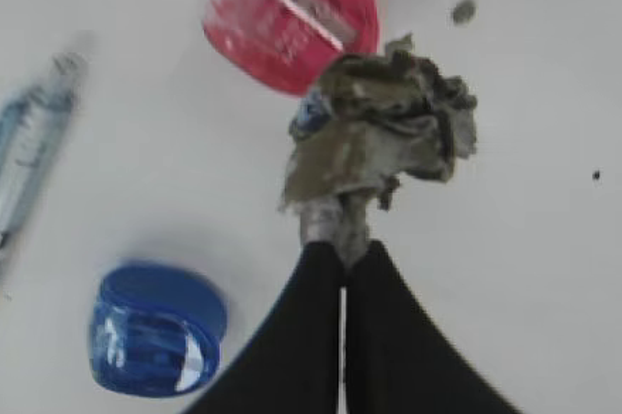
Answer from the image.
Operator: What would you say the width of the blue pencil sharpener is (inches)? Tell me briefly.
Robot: About 1.5 inches across.
